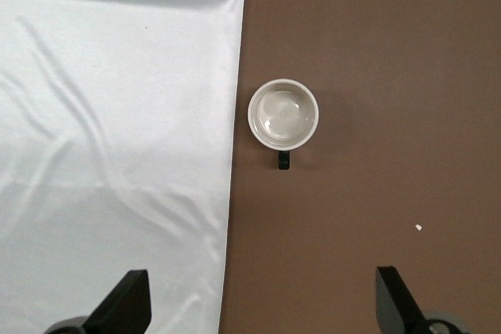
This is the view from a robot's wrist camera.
Looking down the gripper's axis, the fingertips are behind the cup by 439 millimeters.
Aligning the claw with the cup in the end effector's frame takes 6 millimeters right and 42 millimeters up.
